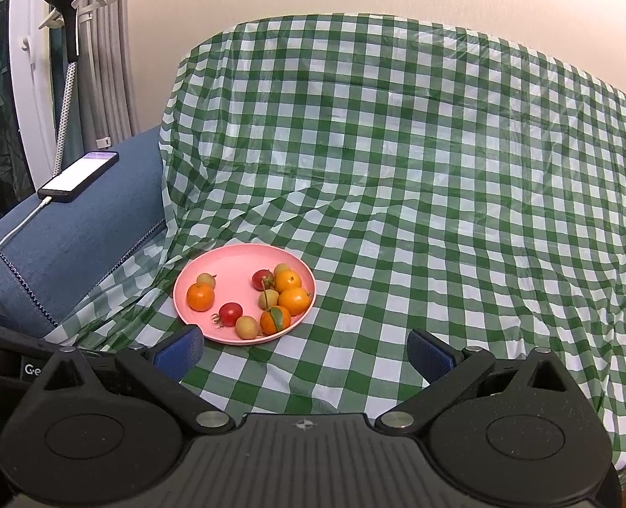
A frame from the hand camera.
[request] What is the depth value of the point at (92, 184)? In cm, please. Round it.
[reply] ~40 centimeters
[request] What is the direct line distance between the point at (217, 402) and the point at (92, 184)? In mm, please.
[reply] ~377 millimeters
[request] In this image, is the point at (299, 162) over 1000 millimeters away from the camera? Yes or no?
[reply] No
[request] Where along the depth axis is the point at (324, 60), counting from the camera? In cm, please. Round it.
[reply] ~63 centimeters
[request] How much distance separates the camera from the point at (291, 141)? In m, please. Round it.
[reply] ~0.69 meters
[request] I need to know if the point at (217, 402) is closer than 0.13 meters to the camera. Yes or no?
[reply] No
